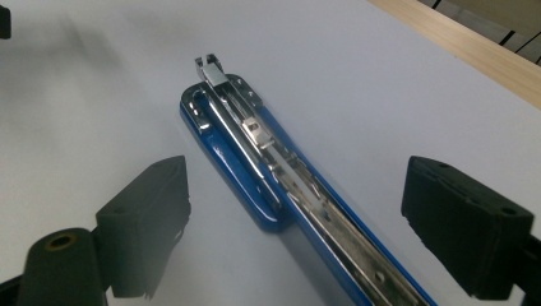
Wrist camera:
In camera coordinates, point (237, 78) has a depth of 227mm.
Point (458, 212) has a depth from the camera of 73mm.
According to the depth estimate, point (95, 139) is 208mm from the camera.
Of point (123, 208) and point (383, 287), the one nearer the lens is point (123, 208).
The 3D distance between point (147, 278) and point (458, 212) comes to 81mm.
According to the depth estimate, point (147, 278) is 67mm from the camera.
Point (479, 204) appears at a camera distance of 67mm.
